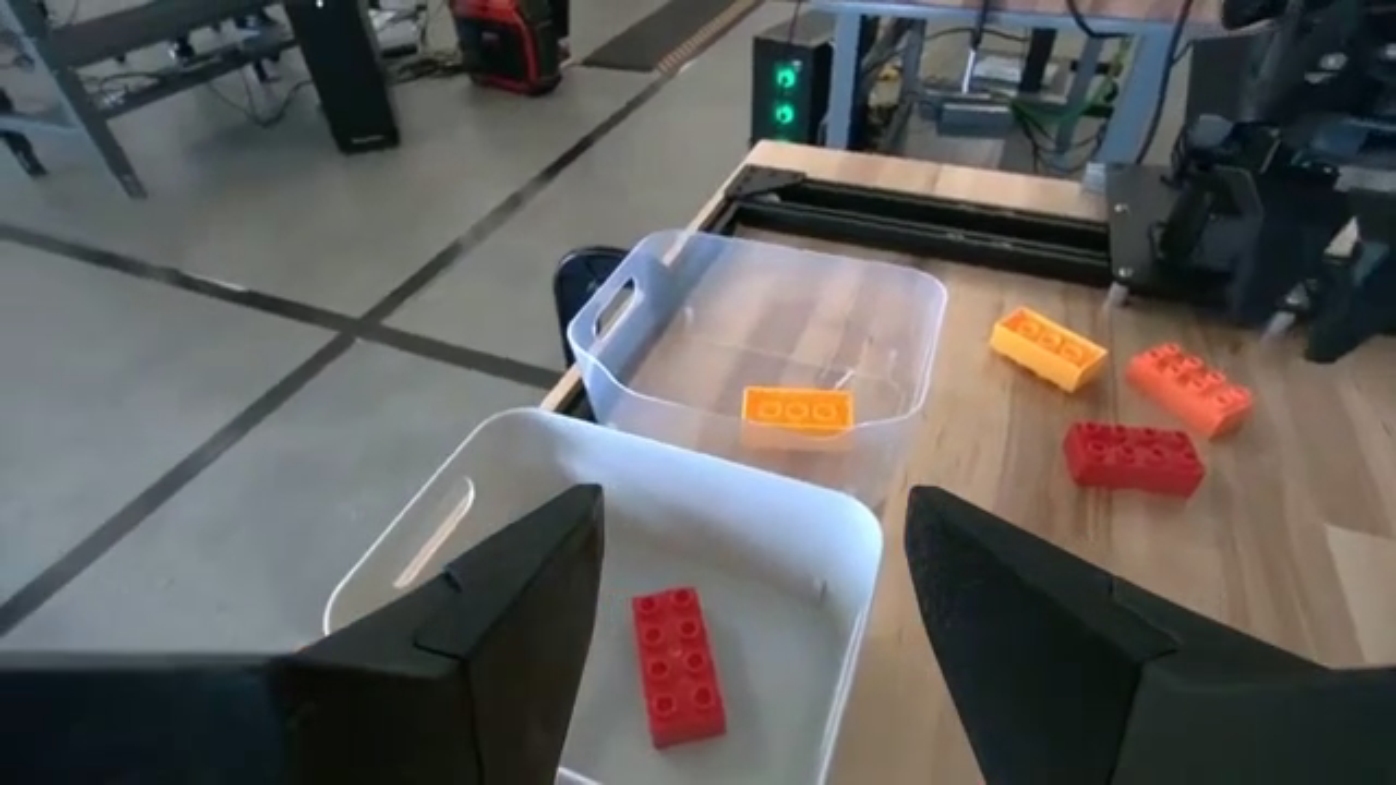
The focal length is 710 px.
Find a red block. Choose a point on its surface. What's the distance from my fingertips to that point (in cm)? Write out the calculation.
Where the fingertips would meet: at (768, 522), depth ≈ 11.0 cm
Red block: at (679, 668), depth ≈ 30.1 cm
Forward = object depth − fingertip depth = 30.1 − 11.0 = 19.1 cm
Right of the fingertips ≈ -2.0 cm
Down from the fingertips ≈ 9.6 cm
Total distance = √(forward² + right² + down²) = √(19.1² + (-2.0)² + 9.6²) = 21.5 cm
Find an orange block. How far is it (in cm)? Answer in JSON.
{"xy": [797, 408], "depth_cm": 41.0}
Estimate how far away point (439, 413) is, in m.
1.702
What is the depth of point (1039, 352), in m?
0.453
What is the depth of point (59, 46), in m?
2.335
